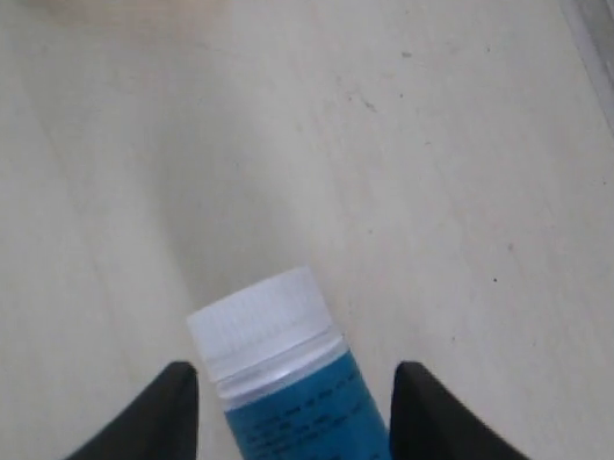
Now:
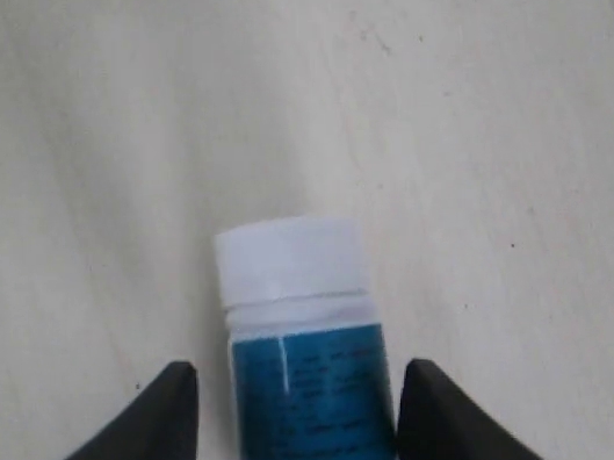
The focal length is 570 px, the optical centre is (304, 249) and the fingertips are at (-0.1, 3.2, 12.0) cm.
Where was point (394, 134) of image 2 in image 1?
[380, 183]
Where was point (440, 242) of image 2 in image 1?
[426, 280]
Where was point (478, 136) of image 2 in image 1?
[458, 180]
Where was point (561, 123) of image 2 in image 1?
[535, 165]
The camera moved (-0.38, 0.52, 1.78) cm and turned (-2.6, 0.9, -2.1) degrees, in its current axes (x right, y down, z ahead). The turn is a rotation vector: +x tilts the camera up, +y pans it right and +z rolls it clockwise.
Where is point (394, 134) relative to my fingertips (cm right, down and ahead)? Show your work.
In image 1: (380, 183)
Lens distortion: small
Corrected for the turn = (380, 183) rotated by (2.6, -0.9, 2.1) degrees = (374, 159)
Shift in y = 159 - 134 = 25 px
Pixels from centre = 159 - 249 = -90 px
Depth = (focal length * move down - pixels from centre * move ahead) / shift = (570 * 0.52 - (-90) * 1.78) / 25 = (296.4 - (-160.2)) / 25 = 456.6 / 25 = 18.3 cm
Right of the camera = (x - centre x) * depth / focal length = (394 - 304) * 18.3 / 570 = 2.9 cm
Down from the camera = (y - centre y) * depth / focal length = (134 - 249) * 18.3 / 570 = -3.7 cm
Offset = (right, down, depth) - fingertips = (2.9, -3.7, 18.3) - (-0.1, 3.2, 12.0) = (3.0, -6.9, 6.3) cm
Is that point where the fingertips would close? no
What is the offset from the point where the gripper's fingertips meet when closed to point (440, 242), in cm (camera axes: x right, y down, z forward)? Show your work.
In image 1: (426, 280)
Lens distortion: small
Corrected for the turn = (426, 280) rotated by (2.6, -0.9, 2.1) degrees = (416, 258)
Shift in x = 416 - 440 = -24 px
Pixels from centre = 416 - 304 = 112 px
Depth = (focal length * move right - pixels from centre * move ahead) / shift = (570 * (-0.38) - 112 * 1.78) / (-24) = (-216.6 - 199.36) / (-24) = -415.96 / (-24) = 17.3 cm
Right of the camera = (x - centre x) * depth / focal length = (440 - 304) * 17.3 / 570 = 4.1 cm
Down from the camera = (y - centre y) * depth / focal length = (242 - 249) * 17.3 / 570 = -0.2 cm
Offset = (right, down, depth) - fingertips = (4.1, -0.2, 17.3) - (-0.1, 3.2, 12.0) = (4.2, -3.4, 5.3) cm
Is that point where the fingertips would close? no
